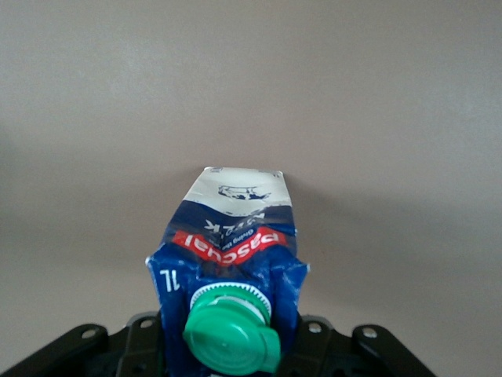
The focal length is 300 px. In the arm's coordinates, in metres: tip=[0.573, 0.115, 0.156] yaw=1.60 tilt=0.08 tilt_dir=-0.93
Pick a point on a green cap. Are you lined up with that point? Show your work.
Green cap: at (232, 335)
Where the gripper would land: (250, 222)
Offset right in the picture: about 0.007 m (measured parallel to the ground, though from here the point appears left of the landing spot)
Offset up in the picture: about 0.020 m (measured parallel to the ground, though from here the point appears below the landing spot)
Picture right, in the arm's axes = (cos(yaw), sin(yaw)) = (cos(1.60), sin(1.60)) = (-0.029, 1.000)
Picture up, in the arm's axes = (-sin(yaw), cos(yaw)) = (-1.000, -0.029)
Move = offset right * picture right + offset up * picture up = 0.007 * (-0.029, 1.000) + 0.020 * (-1.000, -0.029) = (-0.020, 0.006) m
Target = tip + move = (0.573, 0.115) + (-0.020, 0.006) = (0.553, 0.121) m
Distance to move = sqrt((-0.020)^2 + 0.006^2) = 0.021 m
Lined up (within 0.02 m)? 0.021 >= 0.02, so no
